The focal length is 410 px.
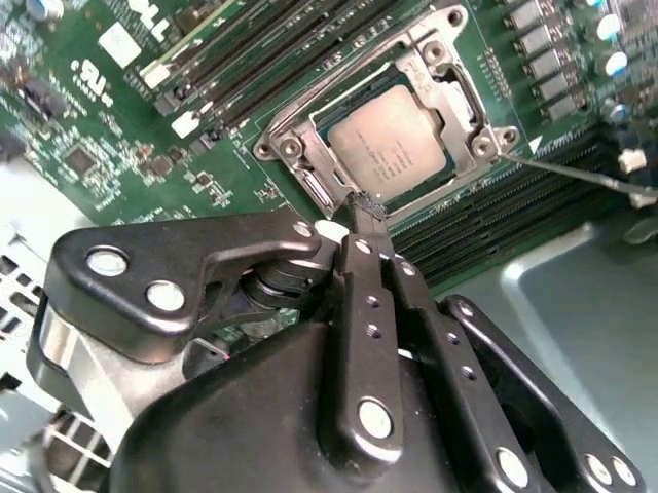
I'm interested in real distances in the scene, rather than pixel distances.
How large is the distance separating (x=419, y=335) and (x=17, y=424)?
16.5 cm

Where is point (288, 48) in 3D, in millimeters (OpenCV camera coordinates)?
(-16, -77, 159)

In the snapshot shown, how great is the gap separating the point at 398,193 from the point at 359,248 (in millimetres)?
74

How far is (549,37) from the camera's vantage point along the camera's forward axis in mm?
154

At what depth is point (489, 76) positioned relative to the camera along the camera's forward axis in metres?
0.167

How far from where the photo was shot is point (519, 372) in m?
0.101

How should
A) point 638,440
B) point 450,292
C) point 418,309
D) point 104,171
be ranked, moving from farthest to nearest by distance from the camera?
point 450,292 > point 104,171 > point 638,440 > point 418,309

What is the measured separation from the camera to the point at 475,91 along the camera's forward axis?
163 millimetres

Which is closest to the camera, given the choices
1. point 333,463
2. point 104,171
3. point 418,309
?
point 333,463

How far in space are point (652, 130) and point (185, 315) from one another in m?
0.209

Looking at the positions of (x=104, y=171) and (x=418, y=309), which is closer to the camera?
(x=418, y=309)

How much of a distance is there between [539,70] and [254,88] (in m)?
0.114

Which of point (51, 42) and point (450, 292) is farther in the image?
point (450, 292)

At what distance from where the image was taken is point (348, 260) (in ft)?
0.362

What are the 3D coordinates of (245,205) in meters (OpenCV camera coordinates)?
(-0.041, -0.019, 0.199)

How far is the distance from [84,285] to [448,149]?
14.9cm

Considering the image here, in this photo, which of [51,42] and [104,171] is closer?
[51,42]

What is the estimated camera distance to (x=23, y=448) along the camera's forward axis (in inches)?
7.26

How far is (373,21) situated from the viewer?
0.155m

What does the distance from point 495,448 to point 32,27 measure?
0.209m

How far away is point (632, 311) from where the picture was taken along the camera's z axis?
0.164m

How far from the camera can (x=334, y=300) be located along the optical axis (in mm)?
97

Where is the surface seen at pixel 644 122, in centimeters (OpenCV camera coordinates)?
(13.8, -5.3, 17.6)
